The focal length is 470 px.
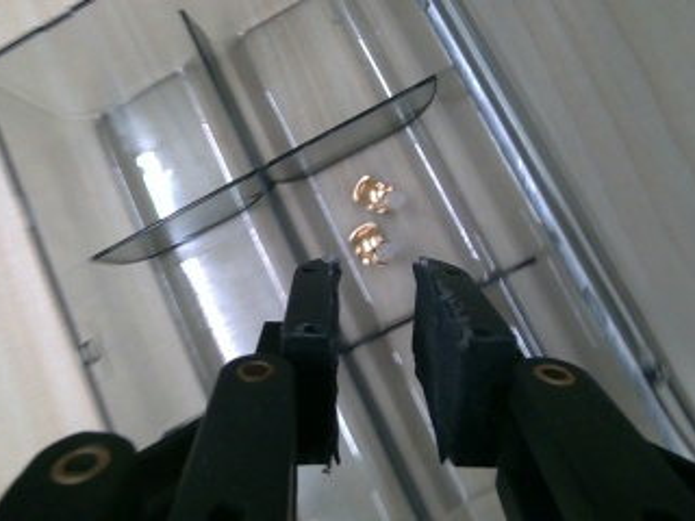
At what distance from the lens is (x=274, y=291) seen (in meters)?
0.162

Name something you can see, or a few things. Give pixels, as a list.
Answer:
- clear organizer (44,163)

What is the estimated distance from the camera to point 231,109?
0.170 metres

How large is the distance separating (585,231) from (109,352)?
0.169 m

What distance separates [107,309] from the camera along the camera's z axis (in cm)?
17.1

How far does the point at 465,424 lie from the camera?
7.3 cm

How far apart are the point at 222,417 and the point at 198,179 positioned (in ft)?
0.416

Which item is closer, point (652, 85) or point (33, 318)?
point (652, 85)

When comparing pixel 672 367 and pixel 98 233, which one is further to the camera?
pixel 98 233

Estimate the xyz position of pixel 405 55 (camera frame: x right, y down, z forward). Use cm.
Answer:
(2.0, -7.1, 16.3)

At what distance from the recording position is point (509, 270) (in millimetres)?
153

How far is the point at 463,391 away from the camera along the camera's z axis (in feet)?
0.234

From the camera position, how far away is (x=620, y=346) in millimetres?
110

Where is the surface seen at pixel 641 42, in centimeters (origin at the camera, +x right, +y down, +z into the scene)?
(9.4, -7.0, 15.4)

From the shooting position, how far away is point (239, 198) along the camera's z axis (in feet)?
0.509

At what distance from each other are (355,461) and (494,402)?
0.096 metres
